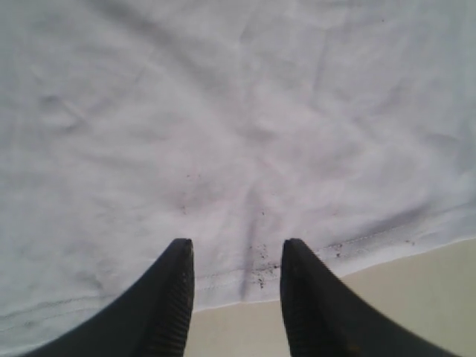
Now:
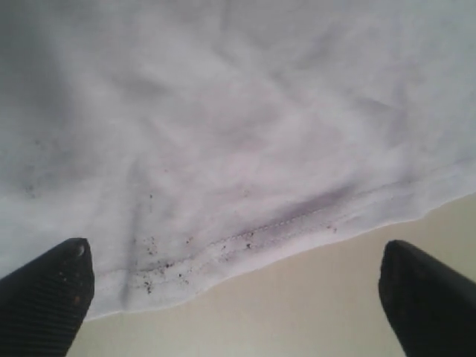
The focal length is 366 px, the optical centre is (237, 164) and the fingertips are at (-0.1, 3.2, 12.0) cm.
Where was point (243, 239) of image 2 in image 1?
[333, 249]
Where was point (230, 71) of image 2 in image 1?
[321, 118]
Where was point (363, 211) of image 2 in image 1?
[437, 228]
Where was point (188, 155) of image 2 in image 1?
[290, 182]
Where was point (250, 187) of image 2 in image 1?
[338, 207]
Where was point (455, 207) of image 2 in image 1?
out of view
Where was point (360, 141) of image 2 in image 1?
[430, 169]
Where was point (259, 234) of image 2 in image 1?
[346, 246]
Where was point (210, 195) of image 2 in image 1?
[306, 214]
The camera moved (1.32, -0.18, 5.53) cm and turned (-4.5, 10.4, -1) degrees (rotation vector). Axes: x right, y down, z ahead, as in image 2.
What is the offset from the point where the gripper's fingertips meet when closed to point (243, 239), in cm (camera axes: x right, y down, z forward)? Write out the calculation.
Match in image 1: (333, 249)
Lens distortion: small
Without the rotation = (333, 249) rotated by (4.5, -10.4, 1) degrees = (262, 218)
Disparity in y = 218 - 239 = -21 px
Pixels from centre = 218 - 164 = 54 px
Depth = (focal length · move down - pixels from centre · move ahead) / disparity = (366 · (-0.18) - 54 · 5.53) / (-21) = (-65.88 - 298.62) / (-21) = -364.5 / (-21) = 17.4 cm
Right of the camera = (x - centre x) · depth / focal length = (243 - 237) · 17.4 / 366 = 0.3 cm
Down from the camera = (y - centre y) · depth / focal length = (239 - 164) · 17.4 / 366 = 3.6 cm
Offset = (right, down, depth) - fingertips = (0.3, 3.6, 17.4) - (-0.1, 3.2, 12.0) = (0.4, 0.4, 5.4) cm
Between the fingers? no
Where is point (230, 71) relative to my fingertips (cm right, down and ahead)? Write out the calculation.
Match in image 1: (321, 118)
Lens distortion: small
Without the rotation = (321, 118) rotated by (4.5, -10.4, 1) degrees = (255, 91)
Disparity in x = 255 - 230 = 25 px
Pixels from centre = 255 - 237 = 18 px
Depth = (focal length · move right - pixels from centre · move ahead) / disparity = (366 · 1.32 - 18 · 5.53) / 25 = (483.12 - 99.54) / 25 = 383.58 / 25 = 15.3 cm
Right of the camera = (x - centre x) · depth / focal length = (230 - 237) · 15.3 / 366 = -0.3 cm
Down from the camera = (y - centre y) · depth / focal length = (71 - 164) · 15.3 / 366 = -3.9 cm
Offset = (right, down, depth) - fingertips = (-0.3, -3.9, 15.3) - (-0.1, 3.2, 12.0) = (-0.2, -7.1, 3.3) cm
Between the fingers? no
